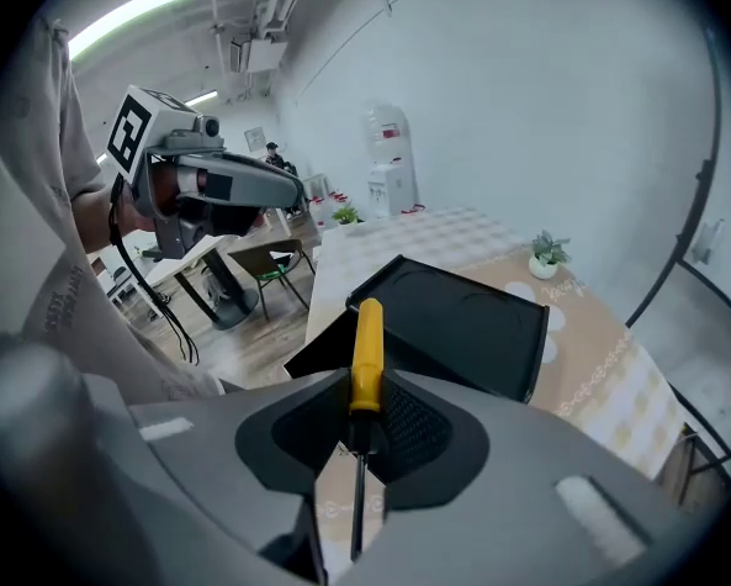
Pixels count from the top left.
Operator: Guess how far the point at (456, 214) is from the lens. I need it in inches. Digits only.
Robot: 23.1
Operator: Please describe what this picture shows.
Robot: The picture shows a gripper holding a screwdriver near a cloth-covered table with an open black case and small potted plants, while a person on the left holds another gripper device in a white-walled room.
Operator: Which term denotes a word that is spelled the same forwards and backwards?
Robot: A palindrome
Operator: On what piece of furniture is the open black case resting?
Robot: The open black case is resting on a table covered with a checked cloth.
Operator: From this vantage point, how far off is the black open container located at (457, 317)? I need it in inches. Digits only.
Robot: 8.3
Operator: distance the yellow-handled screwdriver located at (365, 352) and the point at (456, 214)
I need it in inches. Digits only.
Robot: 25.8
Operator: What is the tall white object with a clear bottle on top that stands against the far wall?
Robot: It is a water dispenser.
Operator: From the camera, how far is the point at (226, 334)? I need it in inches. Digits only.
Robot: 58.6
